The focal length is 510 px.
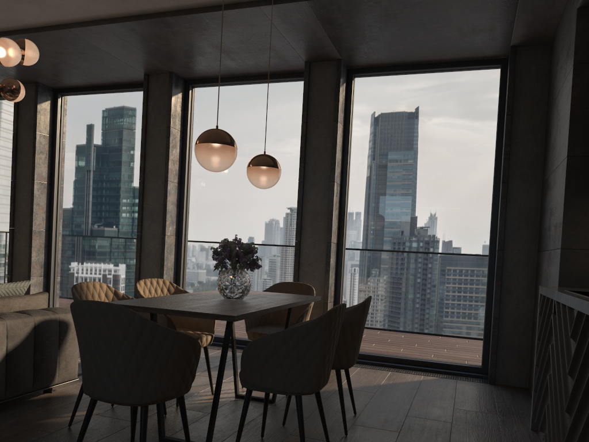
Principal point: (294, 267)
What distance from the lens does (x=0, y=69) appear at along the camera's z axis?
230 inches

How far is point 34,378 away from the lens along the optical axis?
333 cm

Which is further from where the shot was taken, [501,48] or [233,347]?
[501,48]

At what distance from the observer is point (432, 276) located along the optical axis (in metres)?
5.01

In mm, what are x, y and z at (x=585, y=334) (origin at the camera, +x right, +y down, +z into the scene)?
(1183, 270, 2063)

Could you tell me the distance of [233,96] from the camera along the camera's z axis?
5694 mm

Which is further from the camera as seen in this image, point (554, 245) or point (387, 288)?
point (387, 288)

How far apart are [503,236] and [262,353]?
9.72 feet

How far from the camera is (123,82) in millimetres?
6056

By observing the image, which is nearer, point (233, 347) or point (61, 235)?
point (233, 347)

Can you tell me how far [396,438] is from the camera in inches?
120

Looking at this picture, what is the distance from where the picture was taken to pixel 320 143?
5090 mm

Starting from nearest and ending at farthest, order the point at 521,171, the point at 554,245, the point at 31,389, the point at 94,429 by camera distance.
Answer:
the point at 94,429, the point at 31,389, the point at 554,245, the point at 521,171

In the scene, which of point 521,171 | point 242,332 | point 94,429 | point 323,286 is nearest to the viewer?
point 94,429

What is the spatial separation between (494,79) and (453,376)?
283 cm

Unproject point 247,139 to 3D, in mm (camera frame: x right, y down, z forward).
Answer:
(-521, -1422, 5644)

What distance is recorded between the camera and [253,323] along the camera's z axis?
162 inches

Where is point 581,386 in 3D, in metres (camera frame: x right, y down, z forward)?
(1.19, 0.49, 2.11)

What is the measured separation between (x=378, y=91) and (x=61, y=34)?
3.09m

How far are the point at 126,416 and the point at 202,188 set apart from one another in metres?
3.23

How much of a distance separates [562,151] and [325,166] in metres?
2.22

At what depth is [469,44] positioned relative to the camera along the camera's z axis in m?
4.50

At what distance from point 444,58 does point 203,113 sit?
2668 millimetres
